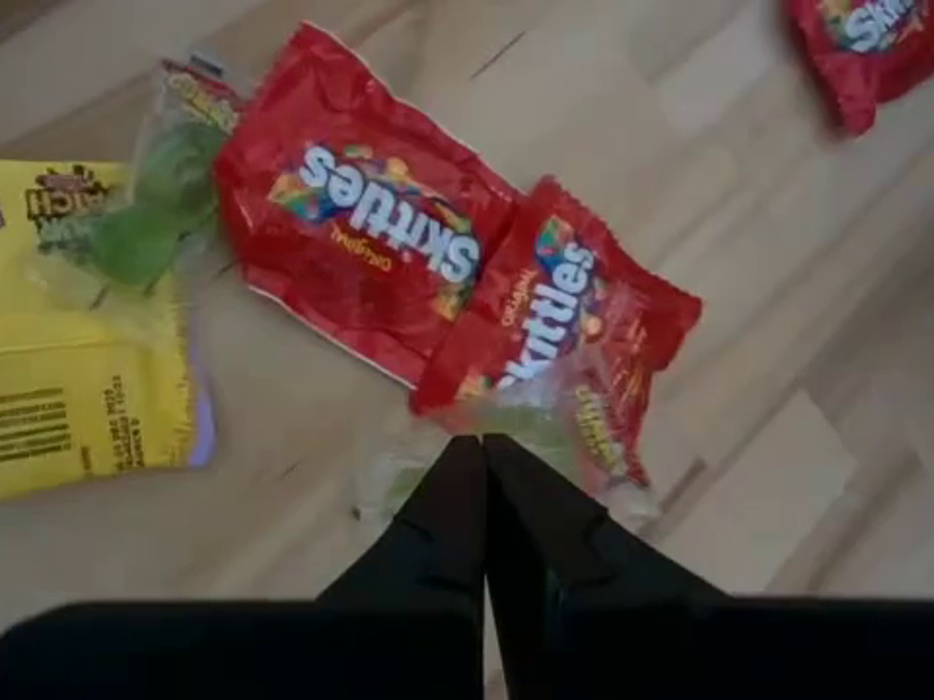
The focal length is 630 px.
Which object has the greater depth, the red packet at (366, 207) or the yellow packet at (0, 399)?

The red packet

